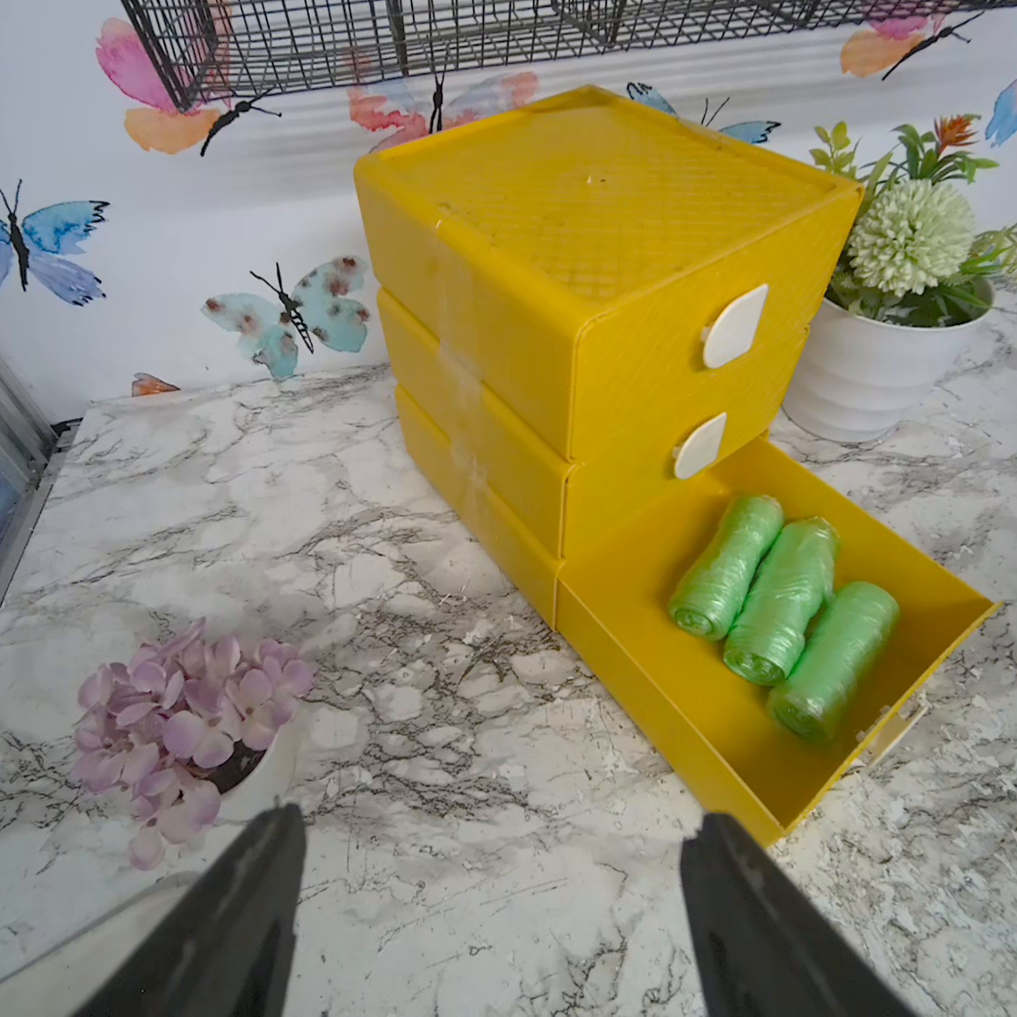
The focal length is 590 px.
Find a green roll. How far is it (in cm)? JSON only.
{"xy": [714, 587], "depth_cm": 36.8}
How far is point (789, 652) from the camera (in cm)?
34.1
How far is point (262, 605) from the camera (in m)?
0.42
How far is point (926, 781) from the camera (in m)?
0.33
